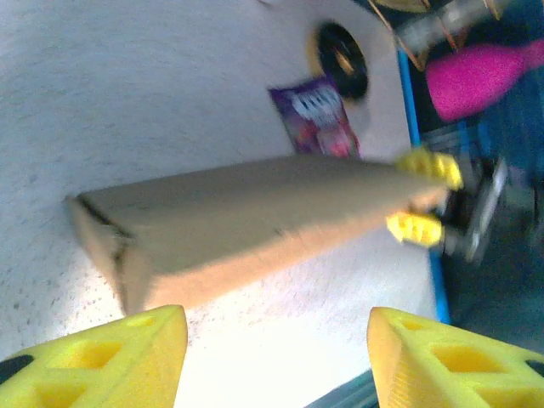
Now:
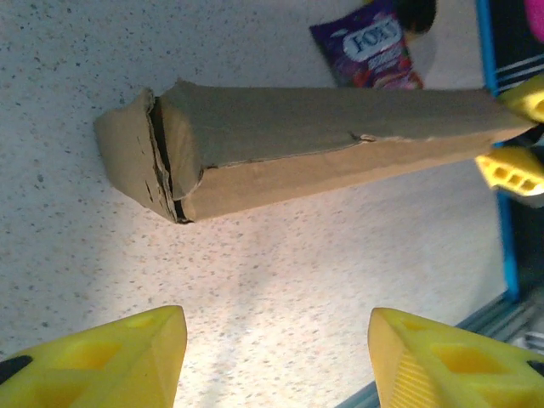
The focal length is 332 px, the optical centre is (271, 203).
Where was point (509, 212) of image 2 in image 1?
[438, 257]
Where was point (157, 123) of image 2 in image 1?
moved
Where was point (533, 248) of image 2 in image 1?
[459, 286]
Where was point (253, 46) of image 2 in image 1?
[221, 99]
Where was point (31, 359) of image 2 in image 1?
on the gripper
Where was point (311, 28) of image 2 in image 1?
[270, 90]
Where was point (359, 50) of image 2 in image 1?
[307, 109]
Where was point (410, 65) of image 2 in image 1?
[348, 125]
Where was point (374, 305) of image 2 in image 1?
[320, 326]
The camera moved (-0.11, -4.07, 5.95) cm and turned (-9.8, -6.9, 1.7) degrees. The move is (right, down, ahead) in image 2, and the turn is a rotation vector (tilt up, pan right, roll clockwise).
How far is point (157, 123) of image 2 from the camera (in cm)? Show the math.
Match in image 1: it moved, so can't triangulate
Depth: about 13.5 cm
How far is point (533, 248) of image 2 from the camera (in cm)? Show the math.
Match in image 1: (459, 286)
Lens distortion: small
With the camera's turn undone = (459, 286) rotated by (9.8, 6.9, -1.7) degrees = (511, 225)
Disparity in y = 225 - 248 = -23 px
Pixels from centre = 225 - 203 = 22 px
Depth = (focal length * move down - pixels from centre * move ahead) / disparity = (332 * (-4.07) - 22 * 5.95) / (-23) = (-1351.24 - 130.9) / (-23) = -1482.14 / (-23) = 64.4 cm
